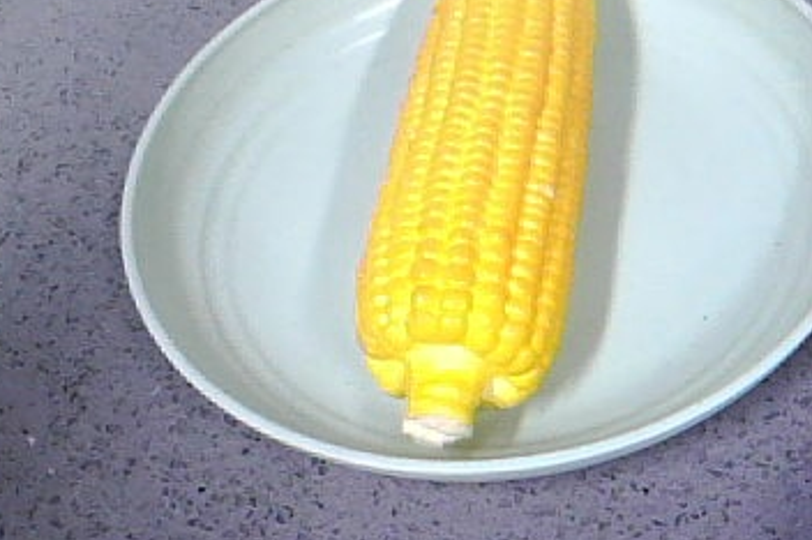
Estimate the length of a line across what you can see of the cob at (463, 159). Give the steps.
Physical size ≈ 4.7 cm
Opposite edges: (392, 147), (583, 181)
Size in the image = sqrt((583 - 392)^2 + (181 - 147)^2) = 194 px
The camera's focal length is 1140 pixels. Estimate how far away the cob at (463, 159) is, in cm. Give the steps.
Distance = focal length * physical size / size in the image = 1140 * 4.7 / 194 = 27.6 cm
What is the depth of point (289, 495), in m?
0.27
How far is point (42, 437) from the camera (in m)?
0.29
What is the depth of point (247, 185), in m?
0.32
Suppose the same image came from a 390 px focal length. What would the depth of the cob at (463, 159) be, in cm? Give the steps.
Distance = focal length * physical size / size in the image = 390 * 4.7 / 194 = 9.4 cm
